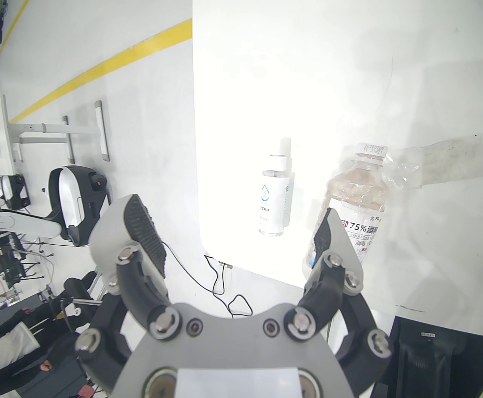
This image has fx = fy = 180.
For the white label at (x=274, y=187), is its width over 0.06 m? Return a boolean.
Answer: False
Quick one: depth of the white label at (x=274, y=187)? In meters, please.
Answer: 0.25 m
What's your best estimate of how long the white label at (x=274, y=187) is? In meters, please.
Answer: 0.08 m
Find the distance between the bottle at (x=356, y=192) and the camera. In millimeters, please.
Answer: 189 mm
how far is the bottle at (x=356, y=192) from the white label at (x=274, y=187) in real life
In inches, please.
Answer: 4 in
